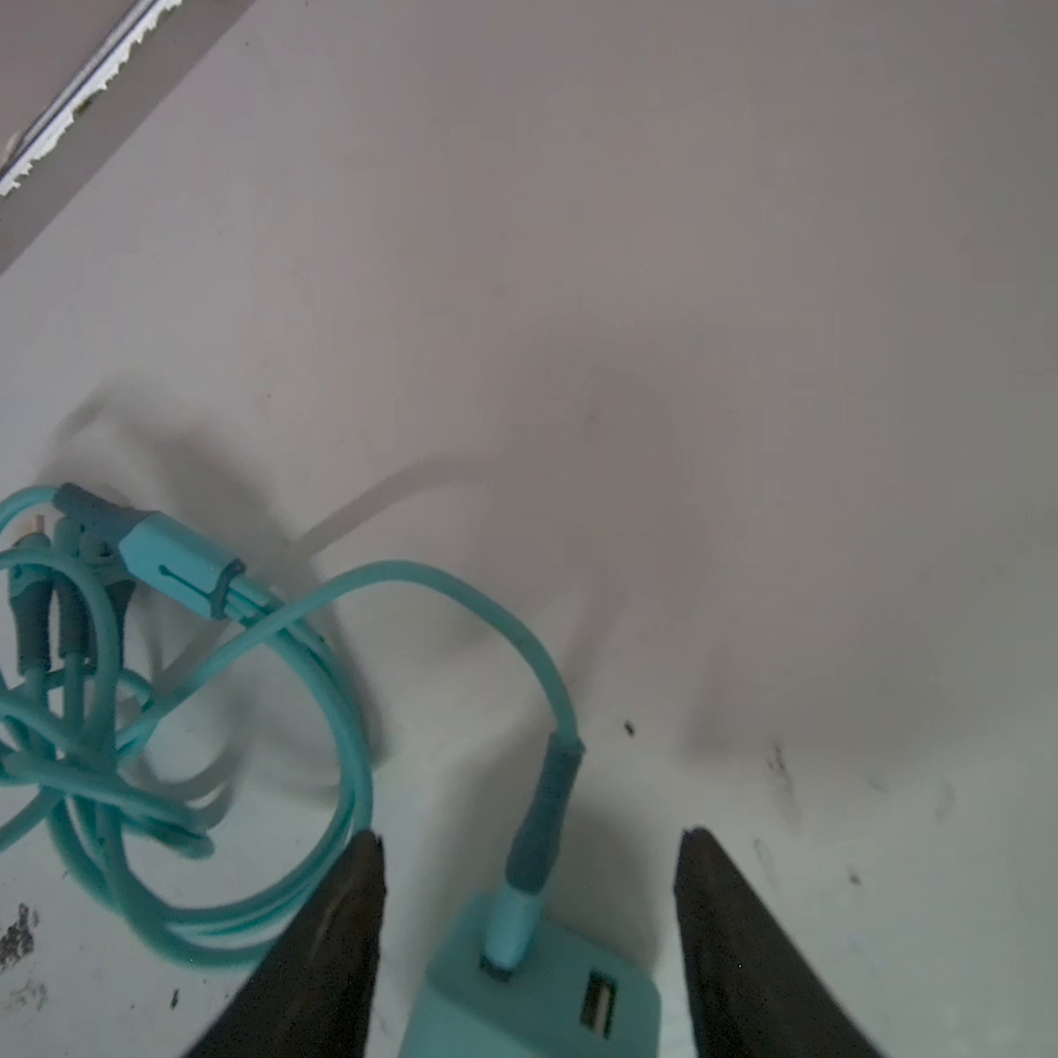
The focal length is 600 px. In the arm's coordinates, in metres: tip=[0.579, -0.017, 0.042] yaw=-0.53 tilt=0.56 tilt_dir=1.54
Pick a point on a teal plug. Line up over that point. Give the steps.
Teal plug: at (538, 998)
Spot straight below the gripper: (534, 845)
Error right in the picture ≈ 0.001 m
Error up in the picture ≈ -0.024 m
Picture right, in the arm's axes = (cos(yaw), sin(yaw)) = (cos(-0.53), sin(-0.53)) = (0.863, -0.506)
Picture up, in the arm's axes = (-sin(yaw), cos(yaw)) = (0.506, 0.863)
Move = error right * picture right + error up * picture up = 0.001 * (0.863, -0.506) + (-0.024) * (0.506, 0.863) = (-0.011, -0.021) m
New position = tip + move = (0.579, -0.017) + (-0.011, -0.021) = (0.568, -0.038) m
Distance to move = sqrt((-0.011)^2 + (-0.021)^2) = 0.024 m
Lined up before the move (within 0.02 m)? 0.024 >= 0.02, so no
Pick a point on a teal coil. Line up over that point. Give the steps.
Teal coil: at (93, 698)
Spot straight below the gripper: (534, 845)
Error right in the picture ≈ -0.088 m
Error up in the picture ≈ 0.018 m
Picture right, in the arm's axes = (cos(yaw), sin(yaw)) = (cos(-0.53), sin(-0.53)) = (0.863, -0.506)
Picture up, in the arm's axes = (-sin(yaw), cos(yaw)) = (0.506, 0.863)
Move = error right * picture right + error up * picture up = -0.088 * (0.863, -0.506) + 0.018 * (0.506, 0.863) = (-0.067, 0.060) m
New position = tip + move = (0.579, -0.017) + (-0.067, 0.060) = (0.512, 0.043) m
Distance to move = sqrt((-0.067)^2 + 0.060^2) = 0.090 m
Lined up before the move (within 0.02 m)? 0.090 >= 0.02, so no
